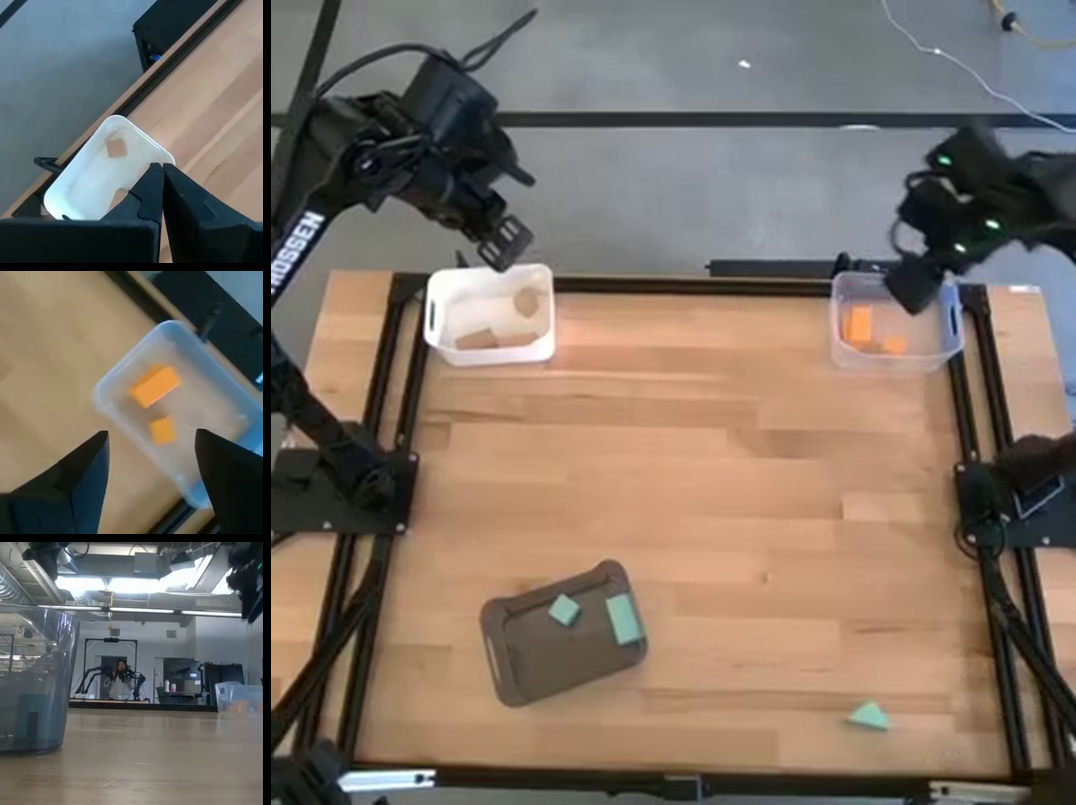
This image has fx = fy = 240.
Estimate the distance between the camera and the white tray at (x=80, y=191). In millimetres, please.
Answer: 457
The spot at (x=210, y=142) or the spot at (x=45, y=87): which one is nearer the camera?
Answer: spot at (x=210, y=142)
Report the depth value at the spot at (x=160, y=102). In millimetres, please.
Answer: 468
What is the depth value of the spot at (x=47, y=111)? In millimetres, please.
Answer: 1412
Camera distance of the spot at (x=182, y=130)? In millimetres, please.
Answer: 454
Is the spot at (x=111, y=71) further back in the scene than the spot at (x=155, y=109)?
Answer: yes
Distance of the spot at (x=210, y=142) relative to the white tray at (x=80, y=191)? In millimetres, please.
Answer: 267
